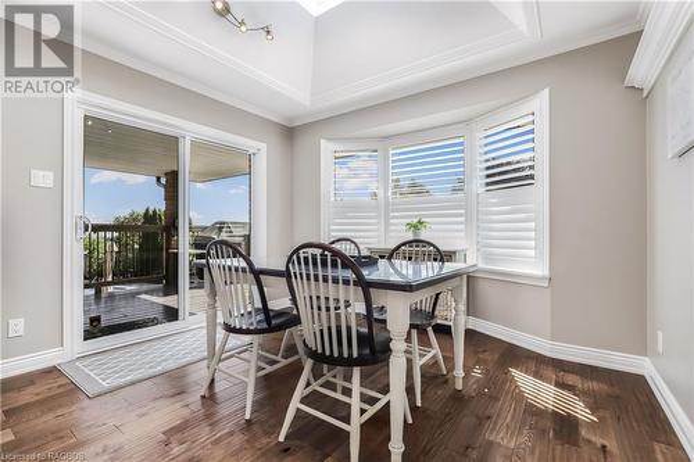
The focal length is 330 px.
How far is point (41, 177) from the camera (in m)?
2.387
